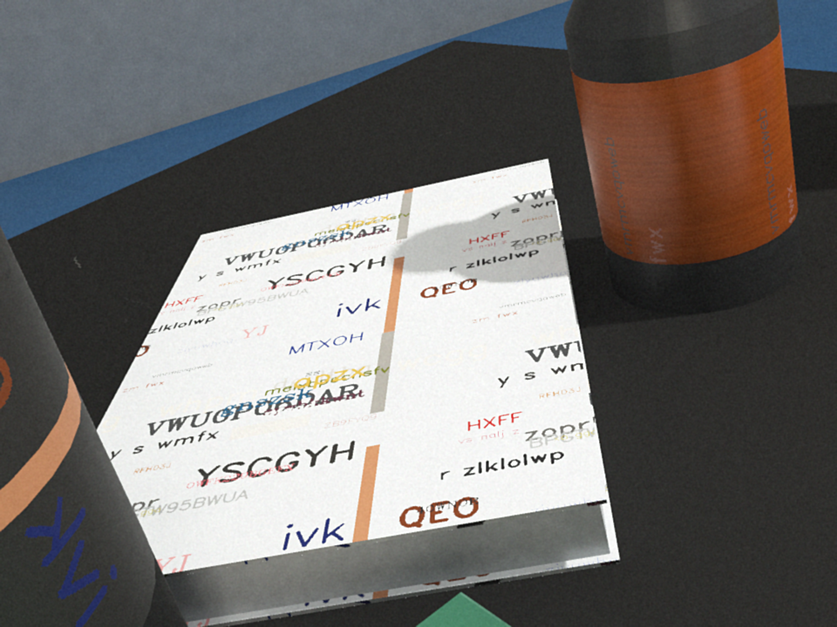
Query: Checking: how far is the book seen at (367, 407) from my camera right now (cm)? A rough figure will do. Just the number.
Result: 25
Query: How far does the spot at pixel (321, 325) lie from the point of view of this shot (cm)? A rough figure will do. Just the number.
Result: 30
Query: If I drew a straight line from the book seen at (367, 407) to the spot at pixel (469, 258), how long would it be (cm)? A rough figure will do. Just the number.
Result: 7
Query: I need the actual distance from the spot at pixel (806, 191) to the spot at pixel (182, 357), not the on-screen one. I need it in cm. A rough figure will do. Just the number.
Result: 19
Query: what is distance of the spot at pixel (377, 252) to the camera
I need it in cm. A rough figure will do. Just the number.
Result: 33
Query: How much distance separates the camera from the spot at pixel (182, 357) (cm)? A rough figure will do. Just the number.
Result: 30
